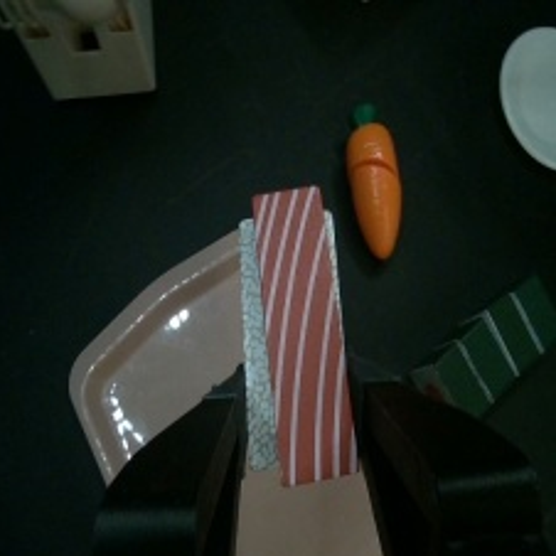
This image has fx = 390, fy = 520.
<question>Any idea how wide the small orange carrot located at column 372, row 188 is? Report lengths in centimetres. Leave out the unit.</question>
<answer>3.7</answer>
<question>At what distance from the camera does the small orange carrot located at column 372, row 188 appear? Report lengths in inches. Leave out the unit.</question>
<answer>10.9</answer>
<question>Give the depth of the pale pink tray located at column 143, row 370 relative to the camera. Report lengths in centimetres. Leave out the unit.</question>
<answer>27.2</answer>
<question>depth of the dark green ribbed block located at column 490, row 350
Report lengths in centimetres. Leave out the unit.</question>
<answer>25.4</answer>
